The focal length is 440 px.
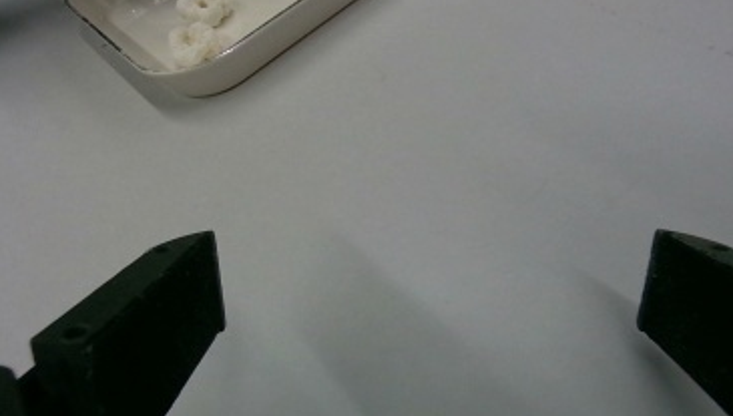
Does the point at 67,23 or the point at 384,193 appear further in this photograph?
the point at 67,23

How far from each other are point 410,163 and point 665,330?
3.34 inches

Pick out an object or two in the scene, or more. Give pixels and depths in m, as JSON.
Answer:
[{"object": "tray", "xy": [225, 69], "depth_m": 0.178}]

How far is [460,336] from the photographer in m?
0.10

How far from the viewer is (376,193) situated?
0.451 feet

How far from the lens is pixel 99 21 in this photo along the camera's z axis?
0.25 metres

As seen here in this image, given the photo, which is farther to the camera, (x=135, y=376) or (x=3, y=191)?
(x=3, y=191)

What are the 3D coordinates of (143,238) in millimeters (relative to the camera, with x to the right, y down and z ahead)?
(-75, 10, 150)

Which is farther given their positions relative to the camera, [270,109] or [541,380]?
[270,109]

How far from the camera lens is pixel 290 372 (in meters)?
0.11

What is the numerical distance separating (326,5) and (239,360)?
0.496 feet

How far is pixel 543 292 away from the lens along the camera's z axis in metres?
0.11

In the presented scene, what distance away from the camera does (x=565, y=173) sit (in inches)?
4.94

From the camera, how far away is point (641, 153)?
12.3 centimetres

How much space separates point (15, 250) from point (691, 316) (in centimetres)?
20.3

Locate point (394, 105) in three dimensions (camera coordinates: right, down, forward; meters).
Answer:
(0.011, -0.037, 0.160)

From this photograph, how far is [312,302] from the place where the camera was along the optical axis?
12.1 centimetres

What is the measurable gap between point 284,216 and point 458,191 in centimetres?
5.6
